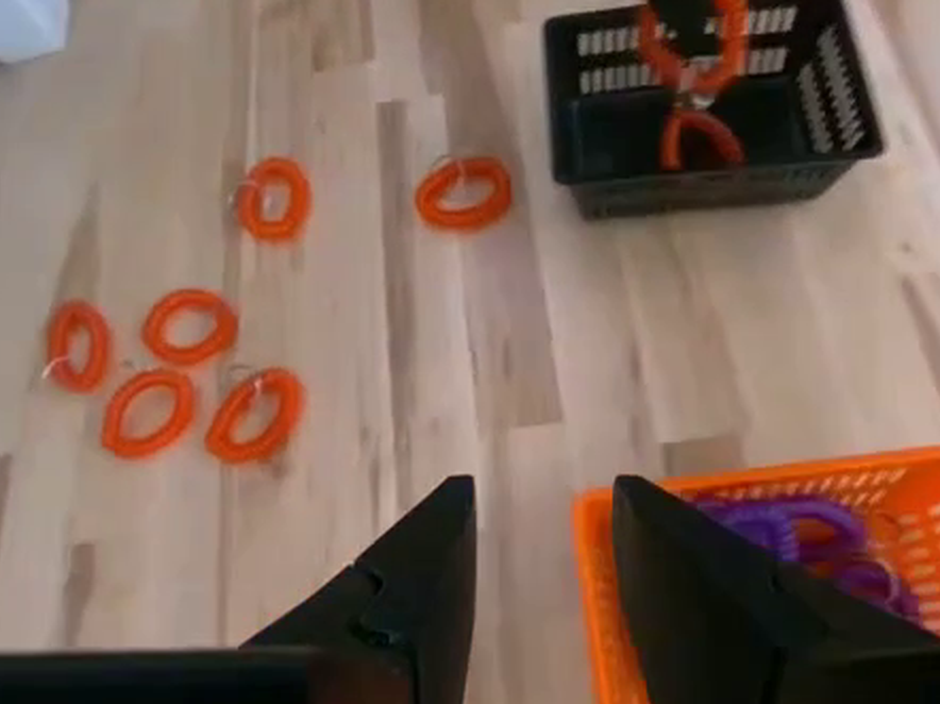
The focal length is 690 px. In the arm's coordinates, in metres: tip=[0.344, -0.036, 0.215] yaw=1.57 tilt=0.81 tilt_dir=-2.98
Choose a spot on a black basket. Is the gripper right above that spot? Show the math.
Black basket: pixel (796, 107)
Where the gripper would land: (591, 617)
Gap right in the picture ≈ 0.131 m
Gap up in the picture ≈ 0.282 m
Picture right, in the arm's axes = (cos(yaw), sin(yaw)) = (cos(1.57), sin(1.57)) = (0.001, 1.000)
Picture up, in the arm's axes = (-sin(yaw), cos(yaw)) = (-1.000, 0.001)
Move = gap right * picture right + gap up * picture up = 0.131 * (0.001, 1.000) + 0.282 * (-1.000, 0.001) = (-0.282, 0.131) m
Target = tip + move = (0.344, -0.036) + (-0.282, 0.131) = (0.062, 0.095) m
Length of the move = sqrt((-0.282)^2 + 0.131^2) = 0.311 m
Lined up (within 0.02 m)? 0.311 >= 0.02, so no
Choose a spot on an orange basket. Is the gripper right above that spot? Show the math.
Orange basket: pixel (913, 496)
Where the gripper would land: (591, 617)
Gap right in the picture ≈ 0.135 m
Gap up in the picture ≈ 0.049 m
Picture right, in the arm's axes = (cos(yaw), sin(yaw)) = (cos(1.57), sin(1.57)) = (0.001, 1.000)
Picture up, in the arm's axes = (-sin(yaw), cos(yaw)) = (-1.000, 0.001)
Move = gap right * picture right + gap up * picture up = 0.135 * (0.001, 1.000) + 0.049 * (-1.000, 0.001) = (-0.049, 0.135) m
Target = tip + move = (0.344, -0.036) + (-0.049, 0.135) = (0.295, 0.099) m
Length of the move = sqrt((-0.049)^2 + 0.135^2) = 0.144 m
Lined up (within 0.02 m)? 0.144 >= 0.02, so no
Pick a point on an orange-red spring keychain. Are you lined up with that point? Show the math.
Orange-red spring keychain: pixel (275, 381)
Where the gripper would land: (591, 617)
Gap right in the picture ≈ -0.166 m
Gap up in the picture ≈ 0.129 m
Picture right, in the arm's axes = (cos(yaw), sin(yaw)) = (cos(1.57), sin(1.57)) = (0.001, 1.000)
Picture up, in the arm's axes = (-sin(yaw), cos(yaw)) = (-1.000, 0.001)
Move = gap right * picture right + gap up * picture up = -0.166 * (0.001, 1.000) + 0.129 * (-1.000, 0.001) = (-0.129, -0.166) m
Target = tip + move = (0.344, -0.036) + (-0.129, -0.166) = (0.215, -0.202) m
Length of the move = sqrt((-0.129)^2 + (-0.166)^2) = 0.210 m
Lined up (within 0.02 m)? 0.210 >= 0.02, so no
